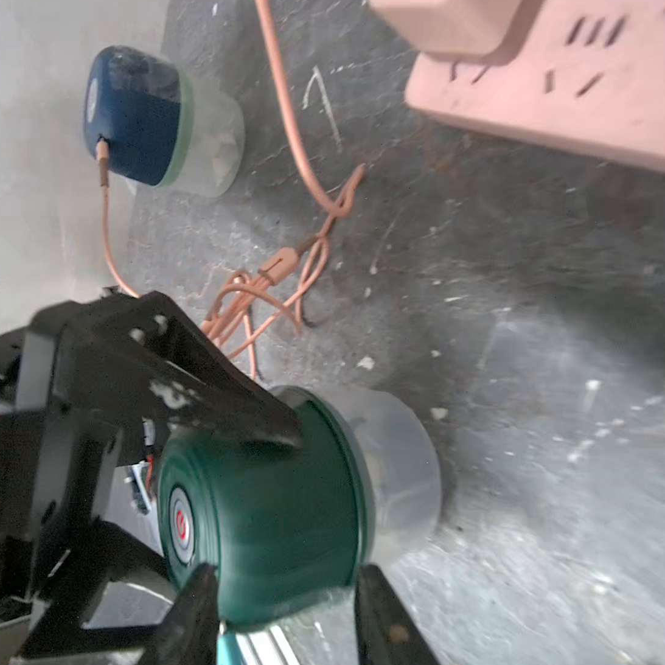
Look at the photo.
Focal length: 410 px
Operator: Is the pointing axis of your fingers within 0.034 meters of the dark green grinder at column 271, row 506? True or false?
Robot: true
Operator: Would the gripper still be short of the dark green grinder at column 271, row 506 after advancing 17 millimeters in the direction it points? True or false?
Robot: true
